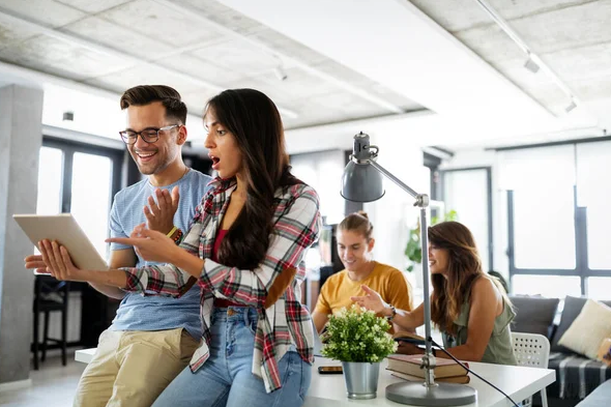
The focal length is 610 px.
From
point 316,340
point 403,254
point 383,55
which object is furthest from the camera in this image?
point 403,254

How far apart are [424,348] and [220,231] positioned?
107 cm

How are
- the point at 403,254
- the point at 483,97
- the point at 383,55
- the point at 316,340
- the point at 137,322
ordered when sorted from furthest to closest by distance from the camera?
the point at 403,254 > the point at 483,97 > the point at 383,55 > the point at 316,340 > the point at 137,322

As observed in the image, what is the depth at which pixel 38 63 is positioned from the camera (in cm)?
532

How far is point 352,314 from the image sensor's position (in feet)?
5.38

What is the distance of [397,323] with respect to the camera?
274 centimetres

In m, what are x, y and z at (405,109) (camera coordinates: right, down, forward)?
(1.14, -1.08, 6.96)

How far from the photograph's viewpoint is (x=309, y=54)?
5132mm

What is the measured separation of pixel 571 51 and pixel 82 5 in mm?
3845

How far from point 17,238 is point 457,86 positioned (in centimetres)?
417

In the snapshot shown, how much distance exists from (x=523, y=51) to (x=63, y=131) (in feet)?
17.3

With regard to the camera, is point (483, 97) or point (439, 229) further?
point (483, 97)

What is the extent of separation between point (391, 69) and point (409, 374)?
3640mm

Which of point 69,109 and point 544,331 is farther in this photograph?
point 69,109

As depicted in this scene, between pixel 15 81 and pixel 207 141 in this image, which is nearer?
pixel 207 141

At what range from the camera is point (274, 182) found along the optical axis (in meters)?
1.54

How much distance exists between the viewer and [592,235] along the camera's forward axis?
8.26m

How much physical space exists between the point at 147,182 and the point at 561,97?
5.60 metres

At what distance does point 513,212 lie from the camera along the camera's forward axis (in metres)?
9.01

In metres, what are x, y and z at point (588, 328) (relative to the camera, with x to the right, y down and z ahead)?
(2.31, 1.02, 4.95)

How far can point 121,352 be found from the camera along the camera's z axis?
168 cm

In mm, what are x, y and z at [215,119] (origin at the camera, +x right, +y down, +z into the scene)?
(-227, -212, 1535)

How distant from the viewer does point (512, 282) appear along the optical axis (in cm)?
898
